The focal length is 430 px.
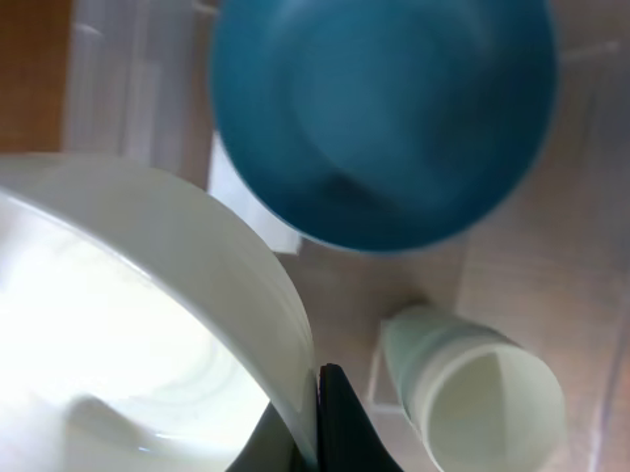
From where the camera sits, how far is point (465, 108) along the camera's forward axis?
11.62 inches

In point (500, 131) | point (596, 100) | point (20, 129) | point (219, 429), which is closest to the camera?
point (219, 429)

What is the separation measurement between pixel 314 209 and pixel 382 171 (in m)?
0.06

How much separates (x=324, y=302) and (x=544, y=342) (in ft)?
0.63

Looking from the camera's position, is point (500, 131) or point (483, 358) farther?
point (500, 131)

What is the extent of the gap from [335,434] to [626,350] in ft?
1.34

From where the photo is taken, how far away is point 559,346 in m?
0.36

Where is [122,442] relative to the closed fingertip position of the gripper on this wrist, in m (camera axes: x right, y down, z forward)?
(-0.056, 0.026, 0.028)

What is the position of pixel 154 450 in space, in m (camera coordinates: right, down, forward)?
(-0.047, 0.063, 0.124)

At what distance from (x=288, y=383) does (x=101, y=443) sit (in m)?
0.08

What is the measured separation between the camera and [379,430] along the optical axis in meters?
0.35

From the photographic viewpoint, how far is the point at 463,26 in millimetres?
280

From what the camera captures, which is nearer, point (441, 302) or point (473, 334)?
point (473, 334)

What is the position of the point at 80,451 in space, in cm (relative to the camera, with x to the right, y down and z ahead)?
(-6.7, 6.2, 12.1)

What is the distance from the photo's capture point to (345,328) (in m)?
0.34

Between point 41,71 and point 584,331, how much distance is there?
1.547 feet

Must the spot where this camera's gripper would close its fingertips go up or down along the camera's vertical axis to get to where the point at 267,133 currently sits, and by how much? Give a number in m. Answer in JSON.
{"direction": "up", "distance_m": 0.104}

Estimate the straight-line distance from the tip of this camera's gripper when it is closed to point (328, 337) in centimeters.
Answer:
24.8

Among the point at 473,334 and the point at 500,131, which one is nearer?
the point at 473,334

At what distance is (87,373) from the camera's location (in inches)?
4.67

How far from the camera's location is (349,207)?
0.30m

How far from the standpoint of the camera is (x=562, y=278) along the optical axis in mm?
351

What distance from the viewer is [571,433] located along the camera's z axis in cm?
36.8

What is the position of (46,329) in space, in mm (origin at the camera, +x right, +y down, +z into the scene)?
(-72, 25, 114)

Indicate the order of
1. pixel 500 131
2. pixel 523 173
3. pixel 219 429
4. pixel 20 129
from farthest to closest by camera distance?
pixel 20 129
pixel 500 131
pixel 523 173
pixel 219 429

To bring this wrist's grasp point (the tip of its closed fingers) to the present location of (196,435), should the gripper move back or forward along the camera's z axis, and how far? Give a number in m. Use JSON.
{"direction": "forward", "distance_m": 0.028}

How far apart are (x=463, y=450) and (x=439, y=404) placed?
0.03m
